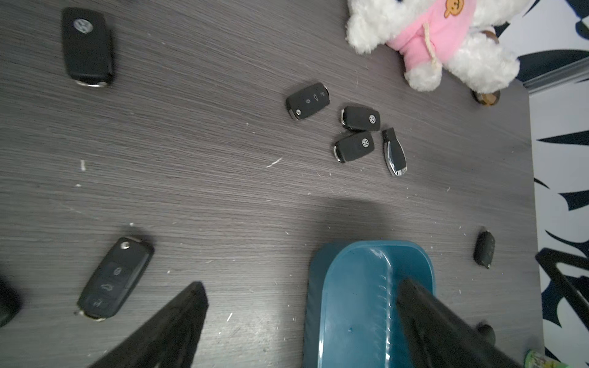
(1) How far forward must the end effector still travel before its fingertips come level with the black plastic car key fob at (86, 42)?
Solution: 0.17m.
(2) how much do we shift the wrist sideways to center the fingers on the black plastic car key fob at (86, 42)
Solution: Left 0.20m.
(3) Given the wrist camera frame, should the end effector be moved up or down to point directly at the black plastic car key fob at (86, 42)?
Solution: Up.
